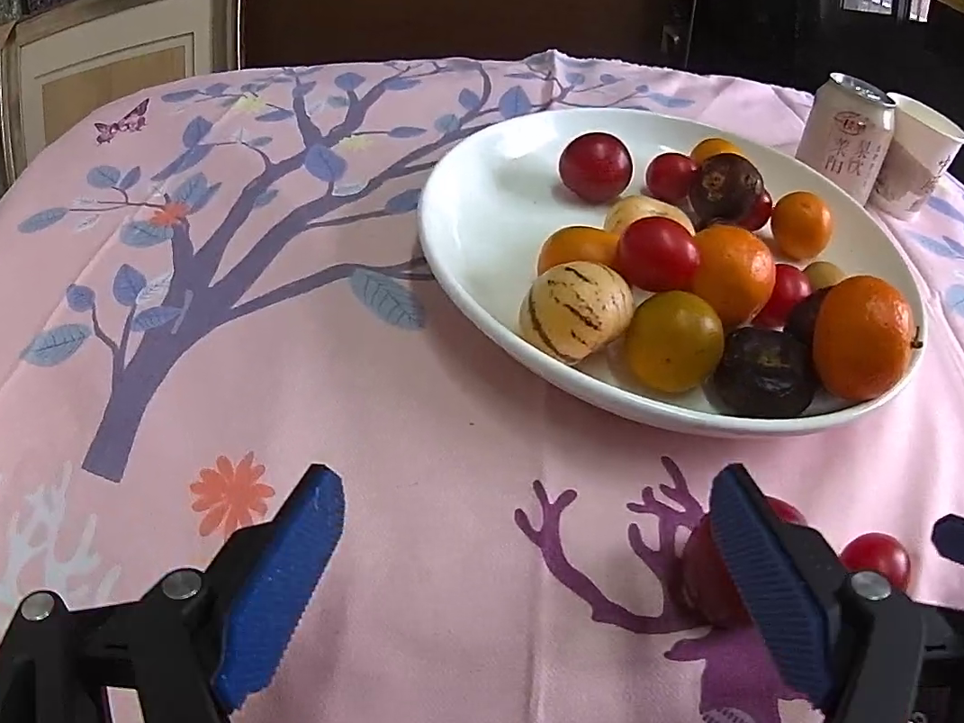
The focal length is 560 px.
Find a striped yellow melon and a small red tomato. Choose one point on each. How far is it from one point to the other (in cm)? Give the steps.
Striped yellow melon: pixel (576, 311), depth ≈ 17.9 cm
Small red tomato: pixel (656, 258), depth ≈ 19.6 cm
Difference in the image plane ≈ 3.7 cm
Depth difference = 19.6 − 17.9 = 1.7 cm
Distance = √(difference in the image plane² + depth difference²) = √(3.7² + 1.7²) = 4.1 cm
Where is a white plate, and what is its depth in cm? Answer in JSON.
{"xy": [491, 205], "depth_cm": 28.4}
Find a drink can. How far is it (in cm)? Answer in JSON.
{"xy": [846, 140], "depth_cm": 31.7}
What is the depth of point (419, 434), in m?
0.191
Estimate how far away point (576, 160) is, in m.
0.284
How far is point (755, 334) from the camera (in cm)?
20.2
